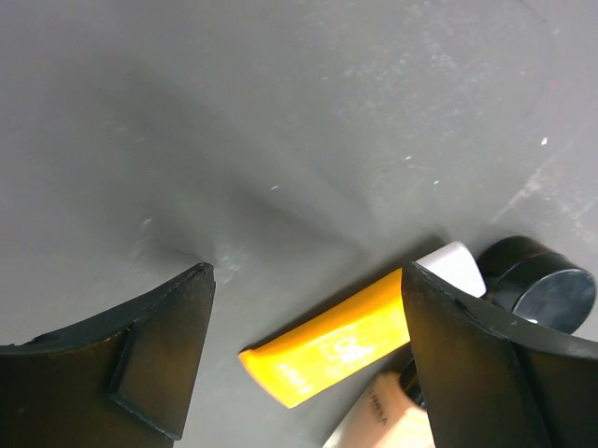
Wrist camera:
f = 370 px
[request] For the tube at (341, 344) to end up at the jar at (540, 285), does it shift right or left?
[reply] Right
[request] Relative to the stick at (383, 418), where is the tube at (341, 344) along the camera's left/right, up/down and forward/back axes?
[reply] Left by 0.9 inches, then up by 1.7 inches, then back by 0.7 inches
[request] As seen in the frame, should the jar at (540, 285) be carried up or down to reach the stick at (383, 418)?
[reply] Down
